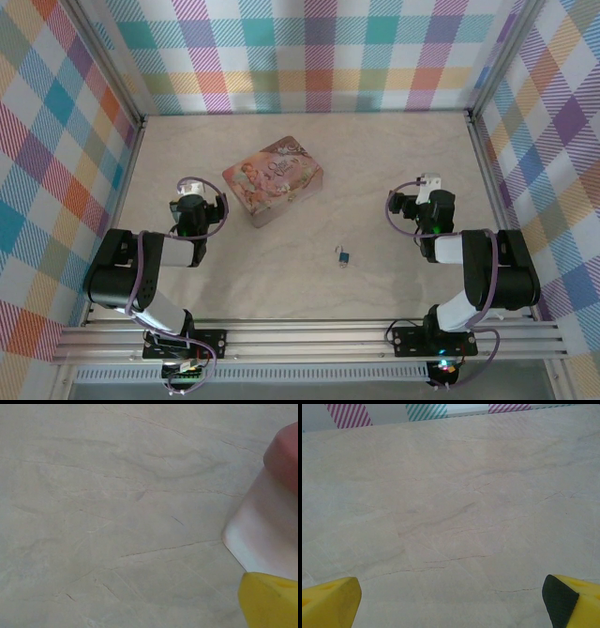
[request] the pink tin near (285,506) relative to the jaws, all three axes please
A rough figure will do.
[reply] That's 75 millimetres right, 21 millimetres up and 25 millimetres forward.
